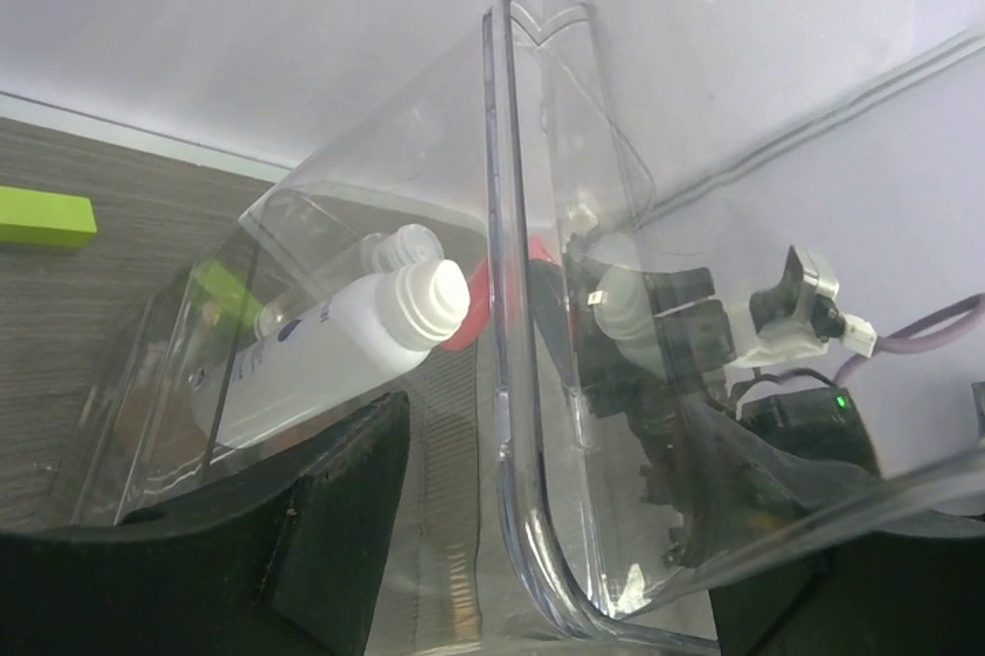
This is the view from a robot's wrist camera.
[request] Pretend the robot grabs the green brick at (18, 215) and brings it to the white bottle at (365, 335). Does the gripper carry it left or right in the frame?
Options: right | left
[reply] right
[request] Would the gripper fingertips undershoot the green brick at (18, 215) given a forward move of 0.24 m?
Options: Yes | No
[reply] No
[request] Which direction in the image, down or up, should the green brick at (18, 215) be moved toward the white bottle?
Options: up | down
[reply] down
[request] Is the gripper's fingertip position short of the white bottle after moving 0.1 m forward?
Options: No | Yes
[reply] No
